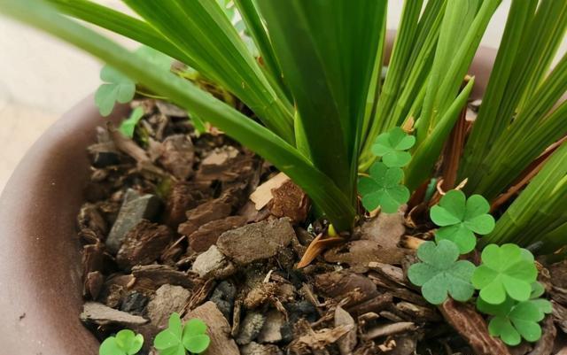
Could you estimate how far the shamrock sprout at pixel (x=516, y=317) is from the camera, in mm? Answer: 318
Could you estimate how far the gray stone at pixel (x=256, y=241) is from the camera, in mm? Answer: 362
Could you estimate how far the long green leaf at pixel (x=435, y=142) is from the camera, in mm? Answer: 340
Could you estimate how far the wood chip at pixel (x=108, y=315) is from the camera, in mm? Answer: 357
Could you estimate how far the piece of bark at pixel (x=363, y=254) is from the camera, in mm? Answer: 352
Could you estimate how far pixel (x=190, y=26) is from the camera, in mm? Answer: 326
